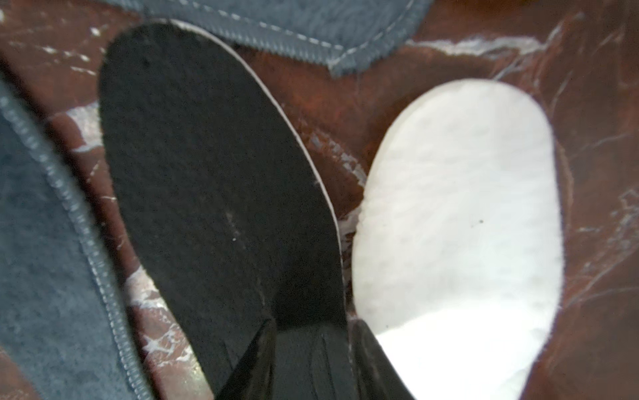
Along the viewing direction, how far away is the point at column 568, row 342? Give it in centimeters.
Answer: The camera is 11.1 centimeters from the point at column 568, row 342.
Need depth of the white insole at column 459, row 225 from the camera. Give it in centimeters.
Answer: Depth: 8.4 centimeters.
Roughly how much farther back than the black insole at column 207, row 155 is the point at column 123, row 358? Give it in centimeters.
Answer: About 2.7 centimeters.
How far back from the lens is the grey felt insole at column 45, row 243? Give it in centimeters.
Answer: Around 8.7 centimeters.
